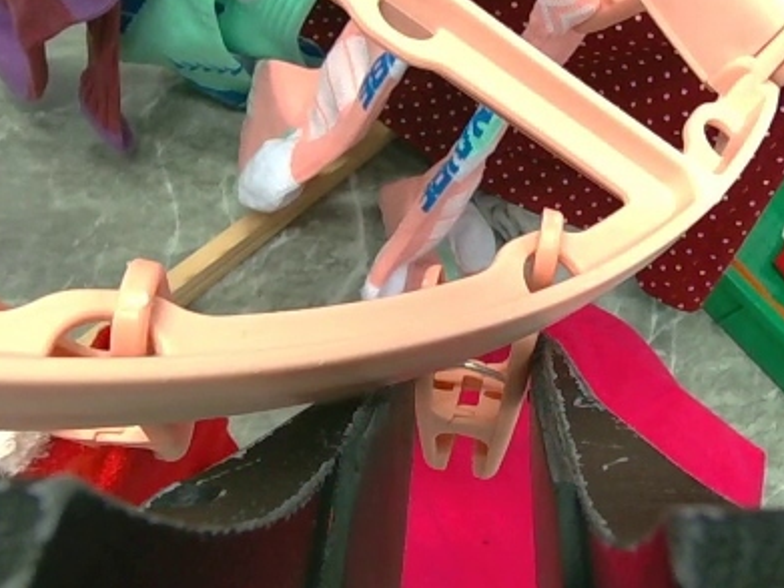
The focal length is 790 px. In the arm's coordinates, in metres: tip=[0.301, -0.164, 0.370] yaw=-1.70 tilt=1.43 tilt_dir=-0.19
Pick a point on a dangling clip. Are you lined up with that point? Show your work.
Dangling clip: pixel (476, 412)
Where the gripper would land, going straight down: (477, 352)
Gap right in the image ≈ 0.005 m
Gap up in the image ≈ -0.007 m
Image right, in the arm's axes = (cos(yaw), sin(yaw)) = (cos(-1.70), sin(-1.70)) = (-0.129, -0.992)
Image up, in the arm's axes = (-sin(yaw), cos(yaw)) = (0.992, -0.129)
Move = gap right × image right + gap up × image up = 0.005 × (-0.129, -0.992) + (-0.007) × (0.992, -0.129) = (-0.008, -0.004) m
Goal = tip + move = (0.301, -0.164) + (-0.008, -0.004) = (0.293, -0.168) m
Distance to move = √((-0.008)² + (-0.004)²) = 0.009 m
Lined up (within 0.02 m)? 0.009 < 0.02, so yes
